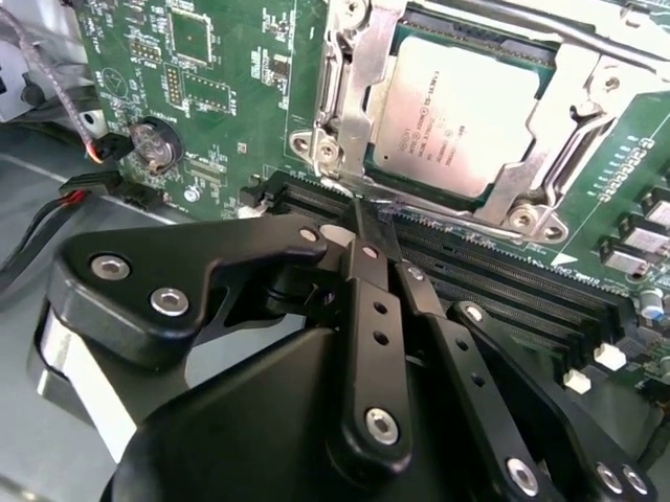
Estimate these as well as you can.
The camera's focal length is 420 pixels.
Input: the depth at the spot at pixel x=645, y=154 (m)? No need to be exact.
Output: about 0.11 m
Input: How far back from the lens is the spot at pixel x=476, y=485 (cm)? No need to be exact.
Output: about 6 cm
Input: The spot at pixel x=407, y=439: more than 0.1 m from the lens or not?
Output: no
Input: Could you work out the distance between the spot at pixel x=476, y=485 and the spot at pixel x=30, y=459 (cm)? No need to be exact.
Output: about 14 cm
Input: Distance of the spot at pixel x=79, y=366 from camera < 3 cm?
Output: no
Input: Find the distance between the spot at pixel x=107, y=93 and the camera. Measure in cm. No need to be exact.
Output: about 17 cm
